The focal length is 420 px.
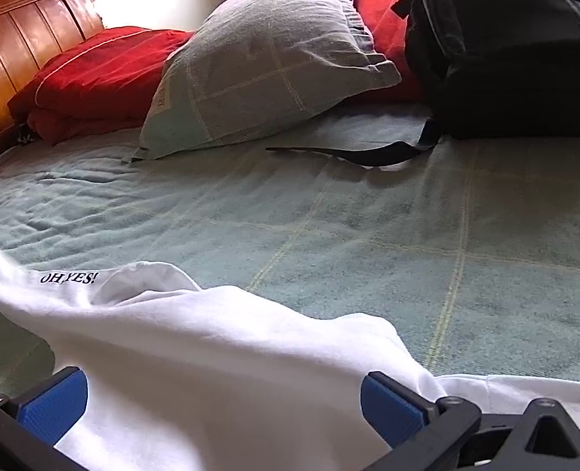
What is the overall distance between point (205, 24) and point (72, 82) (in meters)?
0.384

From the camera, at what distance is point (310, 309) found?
31.8cm

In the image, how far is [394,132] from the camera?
550 mm

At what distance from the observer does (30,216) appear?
0.610 meters

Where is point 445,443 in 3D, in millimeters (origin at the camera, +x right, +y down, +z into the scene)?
(31, 38, 71)

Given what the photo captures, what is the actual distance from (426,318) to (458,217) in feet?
0.435

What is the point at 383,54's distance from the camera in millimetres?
627

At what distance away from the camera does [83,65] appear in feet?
3.231

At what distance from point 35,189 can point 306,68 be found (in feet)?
1.773

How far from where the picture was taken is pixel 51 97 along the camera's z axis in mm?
928

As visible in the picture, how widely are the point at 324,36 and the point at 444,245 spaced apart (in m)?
0.406

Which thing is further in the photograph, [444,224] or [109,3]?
[109,3]

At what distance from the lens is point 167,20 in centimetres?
201.8

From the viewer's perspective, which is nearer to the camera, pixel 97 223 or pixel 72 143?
pixel 97 223

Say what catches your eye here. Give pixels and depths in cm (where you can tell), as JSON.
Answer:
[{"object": "grey pillow", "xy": [269, 58], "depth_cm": 60.7}, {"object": "red folded blanket", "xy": [103, 75], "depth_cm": 92.6}, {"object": "white T-shirt", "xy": [217, 356]}, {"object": "black backpack", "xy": [528, 23], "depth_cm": 37.6}, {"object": "green bedspread", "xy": [355, 236], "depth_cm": 38.8}]

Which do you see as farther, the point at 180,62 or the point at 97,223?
the point at 180,62

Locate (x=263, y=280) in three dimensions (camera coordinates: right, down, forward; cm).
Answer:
(-2.2, 3.7, 35.9)

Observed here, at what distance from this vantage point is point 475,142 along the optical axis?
0.496 m
